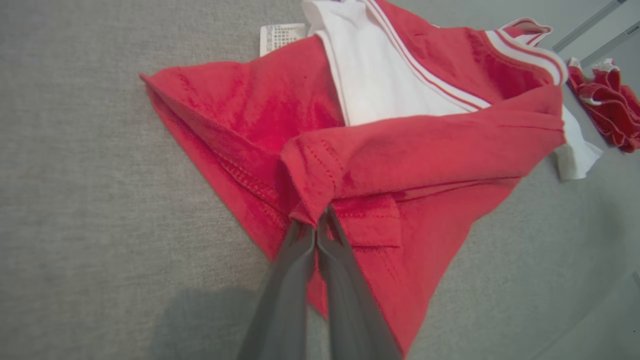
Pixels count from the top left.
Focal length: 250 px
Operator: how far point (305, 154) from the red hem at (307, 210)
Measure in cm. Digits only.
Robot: 2.1
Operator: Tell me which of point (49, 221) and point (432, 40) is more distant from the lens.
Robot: point (432, 40)
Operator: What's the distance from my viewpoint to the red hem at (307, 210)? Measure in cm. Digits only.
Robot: 9.1
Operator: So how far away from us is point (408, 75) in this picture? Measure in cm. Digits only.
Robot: 15.9
